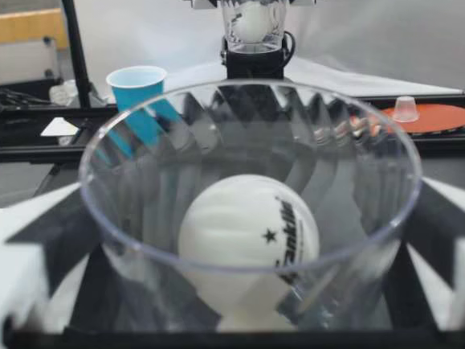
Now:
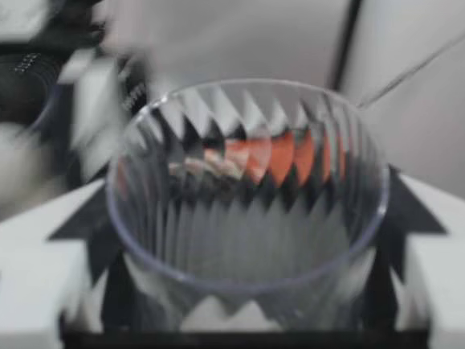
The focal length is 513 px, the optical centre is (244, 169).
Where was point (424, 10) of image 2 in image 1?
out of view
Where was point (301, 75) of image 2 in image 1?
[461, 36]
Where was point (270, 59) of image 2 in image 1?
[428, 25]
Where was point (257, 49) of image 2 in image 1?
[414, 18]
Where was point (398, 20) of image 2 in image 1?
out of view
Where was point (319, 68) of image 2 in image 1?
out of view
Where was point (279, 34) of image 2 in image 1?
[435, 0]
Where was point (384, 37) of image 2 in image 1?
out of view
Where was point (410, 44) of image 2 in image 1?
out of view
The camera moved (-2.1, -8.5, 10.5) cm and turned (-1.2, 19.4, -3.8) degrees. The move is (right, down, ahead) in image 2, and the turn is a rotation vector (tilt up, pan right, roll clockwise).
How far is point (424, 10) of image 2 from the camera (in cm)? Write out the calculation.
Same point in image 1: out of view, so can't triangulate
Depth by eye: about 76.7 cm
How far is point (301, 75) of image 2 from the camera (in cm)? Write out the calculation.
Same point in image 1: (461, 36)
Lens distortion: small
With the camera's turn undone = (461, 36) rotated by (1.2, -19.4, 3.8) degrees = (284, 44)
Disparity in y = 44 - 75 = -31 px
Pixels from centre = 44 - 169 = -125 px
Depth = (focal length * move down - pixels from centre * move ahead) / disparity = (513 * (-8.5) - (-125) * 10.5) / (-31) = (-4360.5 - (-1312.5)) / (-31) = -3048 / (-31) = 98.3 cm
